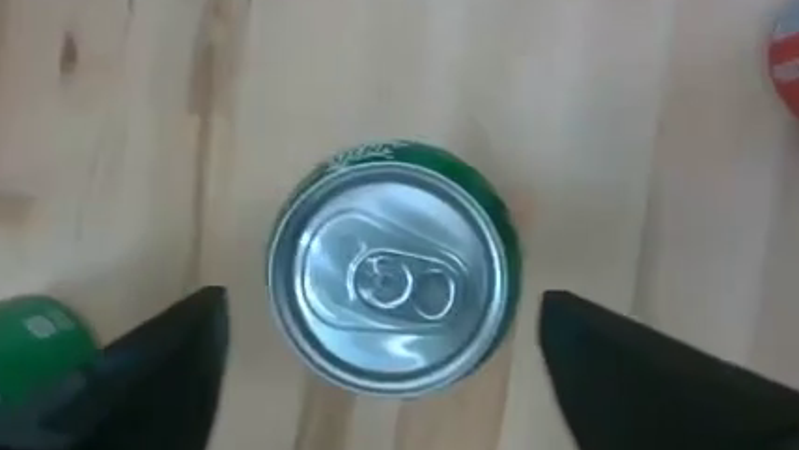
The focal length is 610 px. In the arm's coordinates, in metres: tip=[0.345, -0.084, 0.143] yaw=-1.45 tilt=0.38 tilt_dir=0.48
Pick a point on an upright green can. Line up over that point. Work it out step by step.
Upright green can: at (394, 288)
Where the gripper would land: (392, 294)
Offset right in the image ≈ 0.000 m
Offset up in the image ≈ 0.001 m
Image right, in the arm's axes = (cos(yaw), sin(yaw)) = (cos(-1.45), sin(-1.45)) = (0.121, -0.993)
Image up, in the arm's axes = (-sin(yaw), cos(yaw)) = (0.993, 0.121)
Move = offset right * image right + offset up * image up = 0.000 * (0.121, -0.993) + 0.001 * (0.993, 0.121) = (0.001, 0.000) m
Target = tip + move = (0.345, -0.084) + (0.001, 0.000) = (0.346, -0.084) m
Distance to move = sqrt(0.001^2 + 0.000^2) = 0.001 m
Lined up before the move (within 0.02 m)? 0.001 < 0.02, so yes
